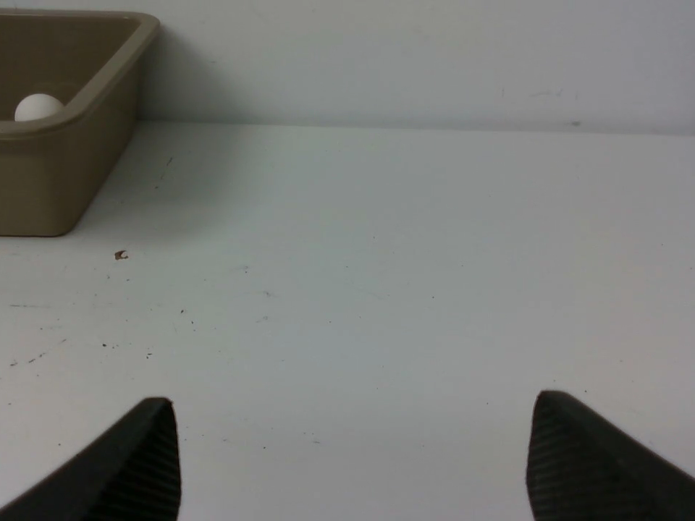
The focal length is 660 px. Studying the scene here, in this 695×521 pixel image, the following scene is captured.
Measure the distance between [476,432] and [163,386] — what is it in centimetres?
15.1

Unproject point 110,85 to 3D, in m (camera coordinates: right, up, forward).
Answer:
(-0.147, 0.109, 0.407)

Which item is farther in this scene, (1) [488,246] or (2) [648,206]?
(2) [648,206]

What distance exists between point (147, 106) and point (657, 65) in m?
0.433

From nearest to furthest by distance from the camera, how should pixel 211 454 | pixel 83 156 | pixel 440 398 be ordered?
pixel 211 454 → pixel 440 398 → pixel 83 156

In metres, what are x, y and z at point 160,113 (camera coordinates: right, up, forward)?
(-0.167, 0.131, 0.585)

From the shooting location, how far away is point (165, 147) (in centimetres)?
54.1

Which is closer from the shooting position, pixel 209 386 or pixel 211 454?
pixel 211 454

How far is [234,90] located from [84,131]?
7.62 inches

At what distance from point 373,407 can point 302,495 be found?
0.058 meters

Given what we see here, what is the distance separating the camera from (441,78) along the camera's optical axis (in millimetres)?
562

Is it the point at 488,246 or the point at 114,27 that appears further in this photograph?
the point at 114,27

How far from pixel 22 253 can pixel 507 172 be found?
35.0cm

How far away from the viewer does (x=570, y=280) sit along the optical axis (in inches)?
15.71

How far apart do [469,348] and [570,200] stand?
18.7 centimetres

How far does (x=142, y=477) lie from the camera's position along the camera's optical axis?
0.096 metres

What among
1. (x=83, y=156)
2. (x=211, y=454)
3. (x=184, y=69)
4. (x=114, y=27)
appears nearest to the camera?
(x=211, y=454)

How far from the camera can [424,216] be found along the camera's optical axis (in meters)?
0.456

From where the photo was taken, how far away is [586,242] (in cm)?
43.4

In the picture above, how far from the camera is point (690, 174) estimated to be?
517mm

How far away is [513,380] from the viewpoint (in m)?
0.328

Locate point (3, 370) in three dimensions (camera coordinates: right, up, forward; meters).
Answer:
(-0.172, -0.055, 0.327)

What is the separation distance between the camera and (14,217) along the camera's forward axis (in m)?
0.409
